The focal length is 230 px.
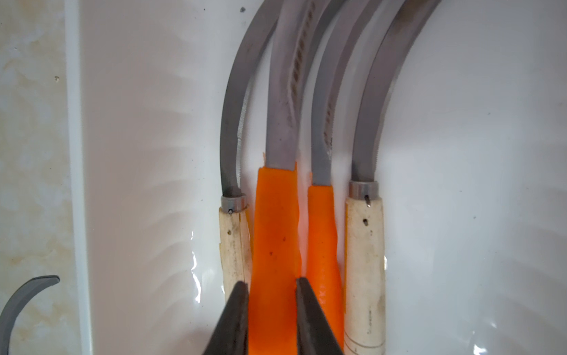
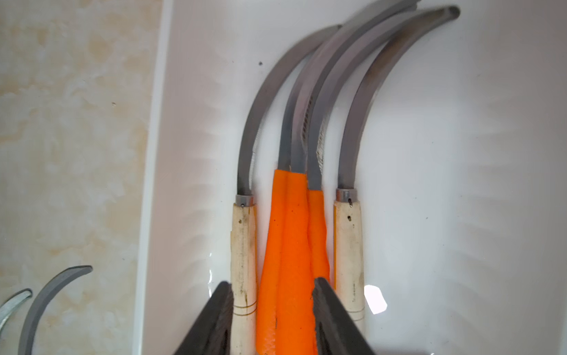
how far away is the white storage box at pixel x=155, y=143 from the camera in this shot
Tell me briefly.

Maybe 15.1 cm.

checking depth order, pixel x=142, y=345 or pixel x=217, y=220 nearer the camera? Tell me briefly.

Pretty sure it's pixel x=142, y=345.

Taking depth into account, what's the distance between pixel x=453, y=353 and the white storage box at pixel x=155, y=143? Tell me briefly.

It's about 26.9 cm.

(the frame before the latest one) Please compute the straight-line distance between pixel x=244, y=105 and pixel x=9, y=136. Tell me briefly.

approx 22.4 cm

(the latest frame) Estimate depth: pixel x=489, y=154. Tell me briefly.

17.3 cm, roughly.

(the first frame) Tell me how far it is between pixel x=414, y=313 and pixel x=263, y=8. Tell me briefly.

Estimated: 20.7 cm.

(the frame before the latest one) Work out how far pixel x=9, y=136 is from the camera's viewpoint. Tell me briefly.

Roughly 19.2 cm from the viewpoint.

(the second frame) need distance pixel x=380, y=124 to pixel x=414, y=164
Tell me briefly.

About 4.1 cm apart.

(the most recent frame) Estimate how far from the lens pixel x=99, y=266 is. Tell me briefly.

Looks like 24.5 cm.

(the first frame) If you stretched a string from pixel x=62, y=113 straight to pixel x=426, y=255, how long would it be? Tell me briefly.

roughly 29.2 cm

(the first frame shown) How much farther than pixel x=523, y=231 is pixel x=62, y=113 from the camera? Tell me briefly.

Depth difference is 4.4 cm.

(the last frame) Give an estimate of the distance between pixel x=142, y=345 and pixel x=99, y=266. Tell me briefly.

About 13.1 cm, straight-line.

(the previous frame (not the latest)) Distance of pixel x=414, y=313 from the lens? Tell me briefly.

Estimated at 16.1 cm.

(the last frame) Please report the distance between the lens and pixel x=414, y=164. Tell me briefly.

Its depth is about 19.5 cm.

